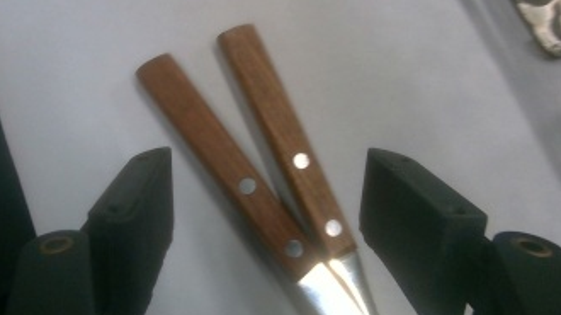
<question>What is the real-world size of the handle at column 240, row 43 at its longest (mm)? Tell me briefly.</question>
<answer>That's around 96 mm.</answer>
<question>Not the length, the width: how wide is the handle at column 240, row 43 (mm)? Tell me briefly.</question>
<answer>Just about 13 mm.</answer>
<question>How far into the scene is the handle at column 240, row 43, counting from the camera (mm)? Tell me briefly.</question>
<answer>I'd say 149 mm.</answer>
